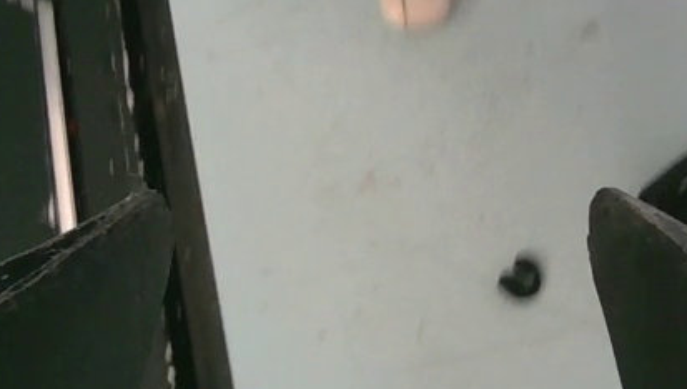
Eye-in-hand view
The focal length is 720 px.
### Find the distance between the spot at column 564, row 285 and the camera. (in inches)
16.4 inches

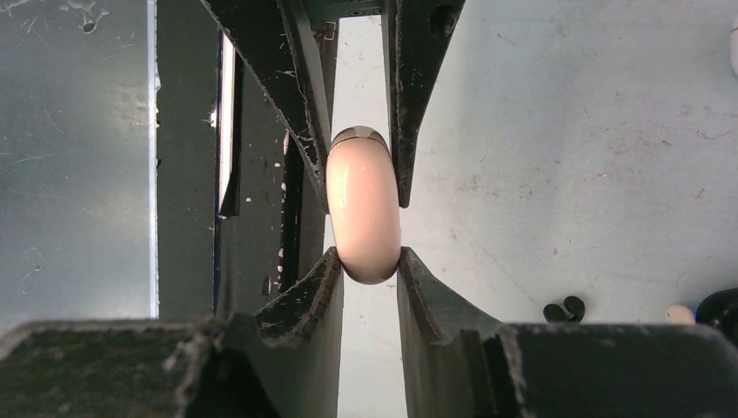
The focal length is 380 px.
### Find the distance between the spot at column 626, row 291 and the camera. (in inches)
9.7 inches

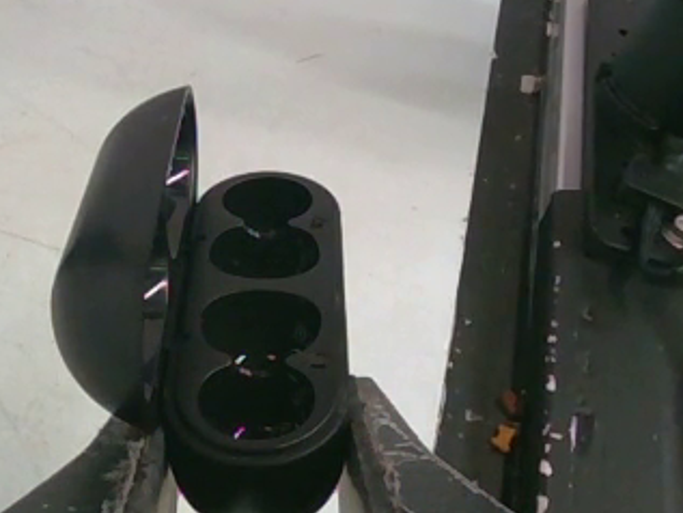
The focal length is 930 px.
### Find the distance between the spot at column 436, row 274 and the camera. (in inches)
13.4 inches

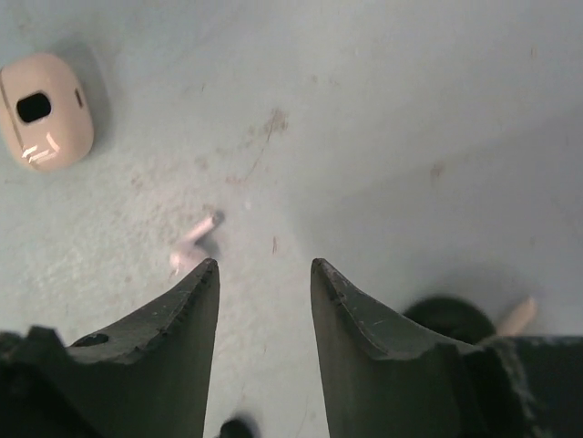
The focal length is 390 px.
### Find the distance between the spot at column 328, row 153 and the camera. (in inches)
6.8 inches

